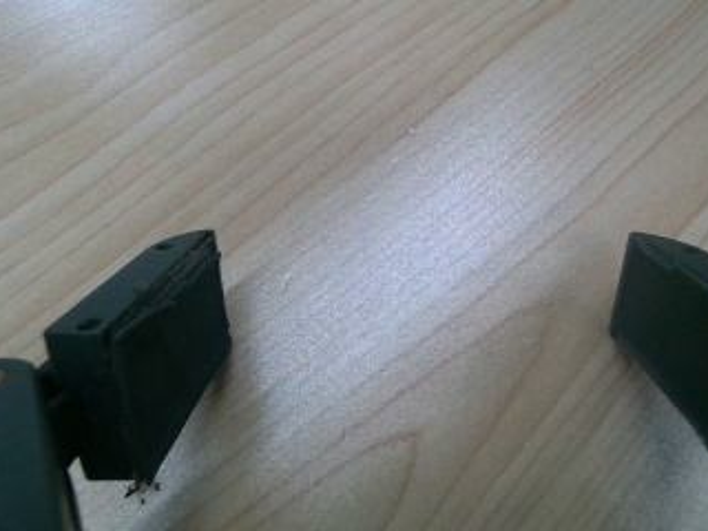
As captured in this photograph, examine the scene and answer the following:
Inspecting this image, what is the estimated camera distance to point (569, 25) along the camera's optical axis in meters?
0.139

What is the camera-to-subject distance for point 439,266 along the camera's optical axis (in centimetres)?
10.9

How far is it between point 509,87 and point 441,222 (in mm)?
48

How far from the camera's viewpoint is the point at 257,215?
116 mm

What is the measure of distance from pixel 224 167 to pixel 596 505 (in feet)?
0.362

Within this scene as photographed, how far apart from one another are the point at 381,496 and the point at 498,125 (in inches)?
3.70

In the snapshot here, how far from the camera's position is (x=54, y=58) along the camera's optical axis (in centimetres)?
14.0

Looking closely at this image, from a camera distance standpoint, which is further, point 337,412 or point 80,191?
point 80,191

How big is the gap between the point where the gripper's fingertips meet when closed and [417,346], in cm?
1.8

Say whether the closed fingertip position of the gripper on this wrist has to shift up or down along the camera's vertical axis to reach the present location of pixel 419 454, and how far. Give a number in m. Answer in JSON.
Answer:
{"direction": "down", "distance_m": 0.035}

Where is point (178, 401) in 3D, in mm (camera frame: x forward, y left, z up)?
(78, 28, -22)

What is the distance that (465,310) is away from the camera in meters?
0.104

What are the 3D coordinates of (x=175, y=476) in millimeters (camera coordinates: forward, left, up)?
(93, 34, -40)

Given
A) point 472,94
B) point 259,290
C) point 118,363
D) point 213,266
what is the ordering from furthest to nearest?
point 472,94, point 259,290, point 213,266, point 118,363

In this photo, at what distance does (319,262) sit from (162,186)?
0.145 feet

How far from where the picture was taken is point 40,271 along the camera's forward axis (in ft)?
0.369

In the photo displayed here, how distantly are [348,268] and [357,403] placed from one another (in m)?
0.030

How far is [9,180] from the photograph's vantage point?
12.3cm

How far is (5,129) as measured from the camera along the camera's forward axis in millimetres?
130

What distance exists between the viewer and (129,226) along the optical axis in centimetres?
11.6

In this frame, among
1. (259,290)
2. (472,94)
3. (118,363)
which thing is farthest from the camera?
(472,94)

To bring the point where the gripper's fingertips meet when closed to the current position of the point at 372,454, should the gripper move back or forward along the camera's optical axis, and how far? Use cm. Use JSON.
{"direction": "back", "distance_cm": 1.7}

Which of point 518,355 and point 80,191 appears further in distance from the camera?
point 80,191

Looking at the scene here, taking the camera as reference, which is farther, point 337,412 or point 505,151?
point 505,151

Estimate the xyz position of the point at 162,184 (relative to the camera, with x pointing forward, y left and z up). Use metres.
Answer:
(0.121, 0.046, 0.020)

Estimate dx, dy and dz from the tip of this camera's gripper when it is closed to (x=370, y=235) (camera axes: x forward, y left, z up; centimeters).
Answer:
(0.2, 1.4, 0.9)

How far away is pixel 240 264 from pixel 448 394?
54 mm
